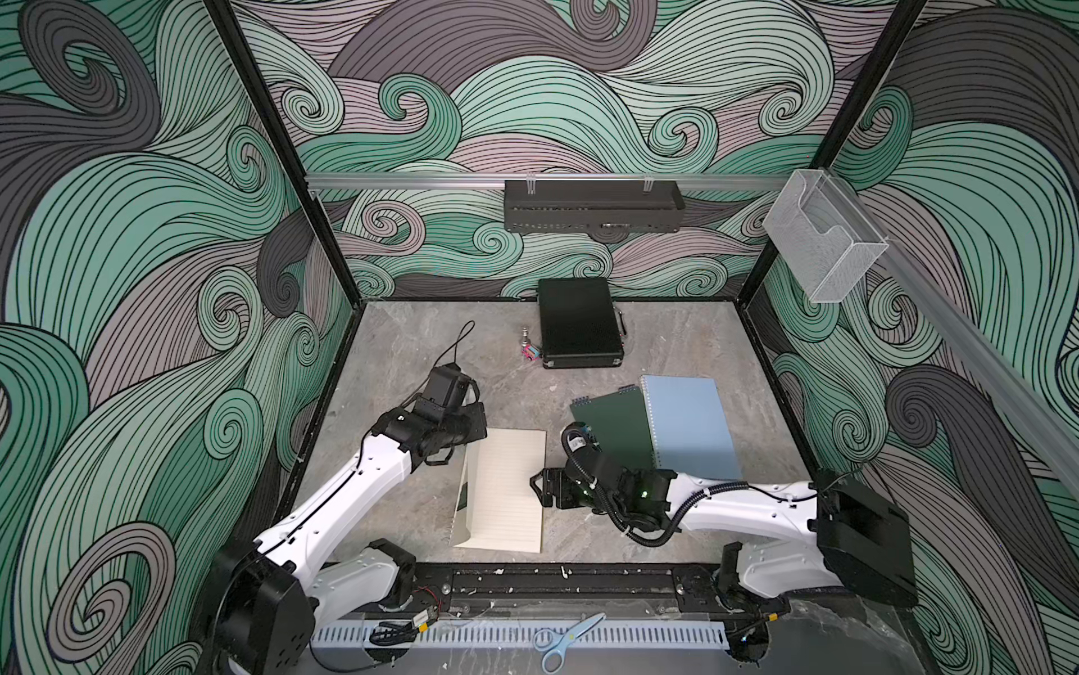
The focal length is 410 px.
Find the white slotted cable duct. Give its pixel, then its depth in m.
(703, 632), 0.710 m
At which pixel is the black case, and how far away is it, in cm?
(577, 318), 111.8 cm
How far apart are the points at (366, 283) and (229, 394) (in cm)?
54.7
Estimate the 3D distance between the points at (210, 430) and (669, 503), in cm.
77.8
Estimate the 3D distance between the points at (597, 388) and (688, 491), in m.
0.494
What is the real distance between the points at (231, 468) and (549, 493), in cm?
60.1
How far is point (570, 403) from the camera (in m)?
1.010
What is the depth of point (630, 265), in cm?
119.7
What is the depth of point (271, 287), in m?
0.889
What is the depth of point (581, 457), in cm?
63.1
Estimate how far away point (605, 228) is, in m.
0.927
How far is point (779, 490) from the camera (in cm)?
48.1
